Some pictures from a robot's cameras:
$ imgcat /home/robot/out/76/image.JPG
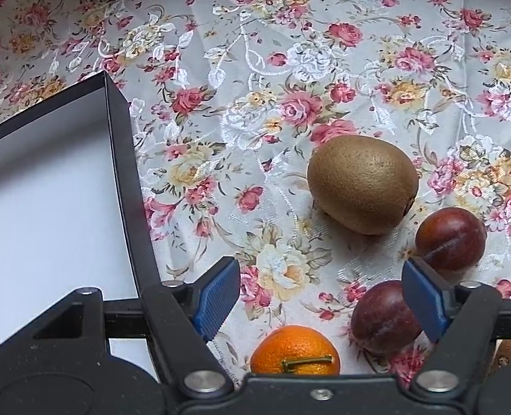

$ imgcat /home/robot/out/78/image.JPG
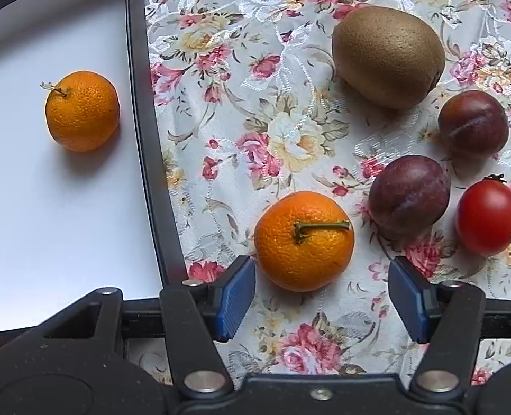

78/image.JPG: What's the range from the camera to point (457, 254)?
171 mm.

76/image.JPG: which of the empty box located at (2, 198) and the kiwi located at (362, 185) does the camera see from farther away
The empty box.

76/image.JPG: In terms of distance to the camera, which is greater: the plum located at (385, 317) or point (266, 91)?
Point (266, 91).

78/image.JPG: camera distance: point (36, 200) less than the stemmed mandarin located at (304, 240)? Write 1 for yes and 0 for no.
0

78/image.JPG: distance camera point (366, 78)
169 mm.

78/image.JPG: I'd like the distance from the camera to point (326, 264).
153 mm.

